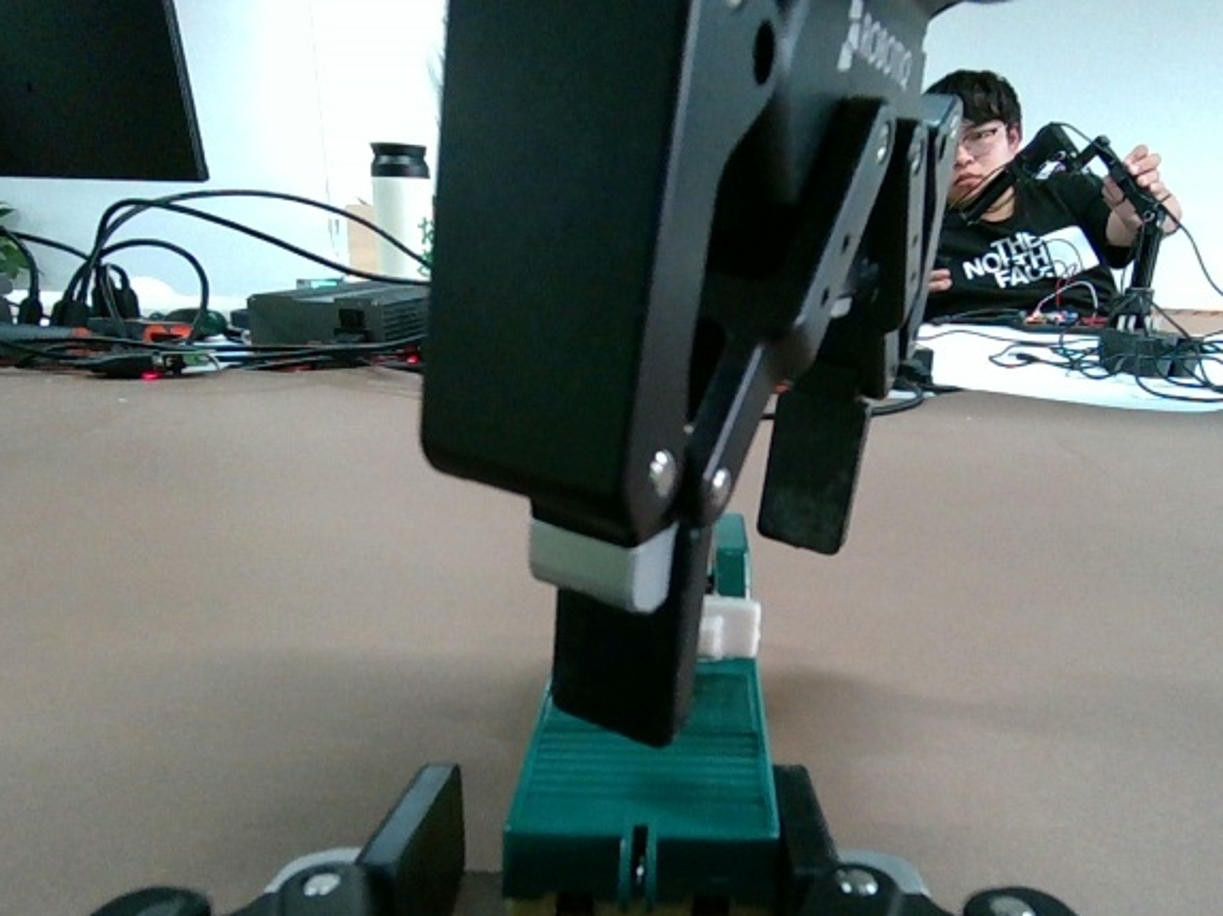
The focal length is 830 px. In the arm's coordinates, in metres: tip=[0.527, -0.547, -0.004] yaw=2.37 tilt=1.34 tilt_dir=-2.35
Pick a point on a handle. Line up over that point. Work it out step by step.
Handle: pixel (731, 627)
Going straight down, the gripper lands at: (627, 843)
Offset right in the picture ≈ 0.018 m
Offset up in the picture ≈ 0.005 m
Picture right, in the arm's axes = (cos(yaw), sin(yaw)) = (cos(2.37), sin(2.37)) = (-0.717, 0.697)
Picture up, in the arm's axes = (-sin(yaw), cos(yaw)) = (-0.697, -0.717)
Move = offset right × picture right + offset up × picture up = 0.018 × (-0.717, 0.697) + 0.005 × (-0.697, -0.717) = (-0.016, 0.009) m
Target = tip + move = (0.527, -0.547) + (-0.016, 0.009) = (0.511, -0.538) m
Distance to move = √((-0.016)² + 0.009²) = 0.018 m
Lined up before the move (within 0.02 m)? 0.018 < 0.02, so yes
